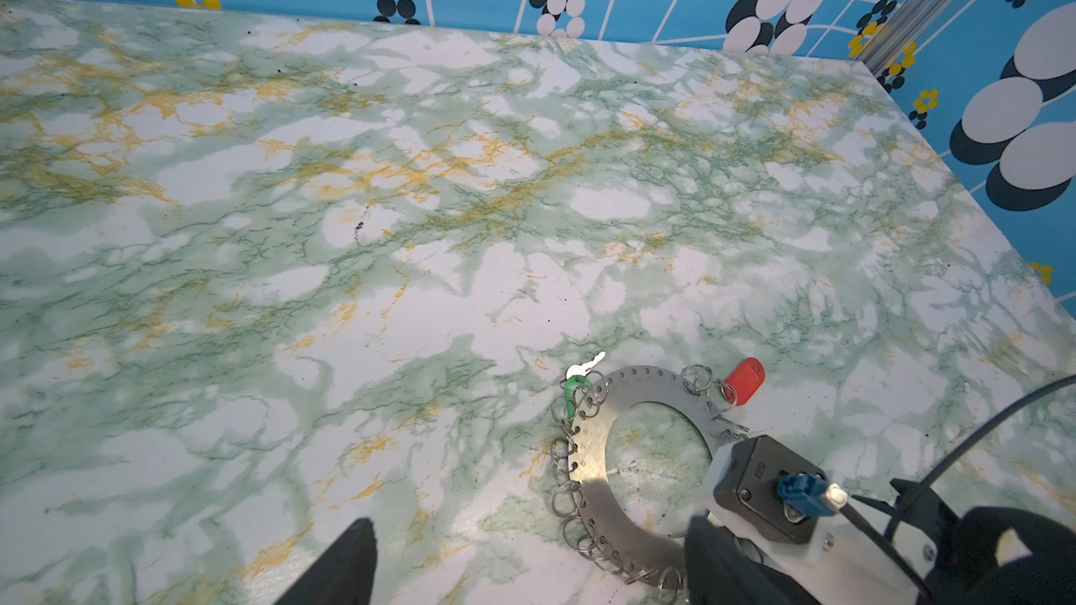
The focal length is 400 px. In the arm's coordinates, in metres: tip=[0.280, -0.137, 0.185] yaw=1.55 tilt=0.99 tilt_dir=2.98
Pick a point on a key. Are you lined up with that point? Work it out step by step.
Key: pixel (581, 369)
Going straight down, the gripper lands at: (461, 545)
Gap right in the image ≈ 0.084 m
Gap up in the image ≈ 0.111 m
Image right, in the arm's axes = (cos(yaw), sin(yaw)) = (cos(1.55), sin(1.55)) = (0.021, 1.000)
Image up, in the arm's axes = (-sin(yaw), cos(yaw)) = (-1.000, 0.021)
Move = gap right × image right + gap up × image up = 0.084 × (0.021, 1.000) + 0.111 × (-1.000, 0.021) = (-0.109, 0.086) m
New position = tip + move = (0.280, -0.137) + (-0.109, 0.086) = (0.171, -0.051) m
Length of the move = √((-0.109)² + 0.086²) = 0.139 m
Lined up (within 0.02 m)? 0.139 ≥ 0.02, so no
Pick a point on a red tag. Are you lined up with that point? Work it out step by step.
Red tag: pixel (748, 376)
Going straight down, the gripper lands at: (461, 545)
Gap right in the image ≈ 0.224 m
Gap up in the image ≈ 0.112 m
Image right, in the arm's axes = (cos(yaw), sin(yaw)) = (cos(1.55), sin(1.55)) = (0.021, 1.000)
Image up, in the arm's axes = (-sin(yaw), cos(yaw)) = (-1.000, 0.021)
Move = gap right × image right + gap up × image up = 0.224 × (0.021, 1.000) + 0.112 × (-1.000, 0.021) = (-0.107, 0.226) m
New position = tip + move = (0.280, -0.137) + (-0.107, 0.226) = (0.173, 0.089) m
Length of the move = √((-0.107)² + 0.226²) = 0.250 m
Lined up (within 0.02 m)? 0.250 ≥ 0.02, so no
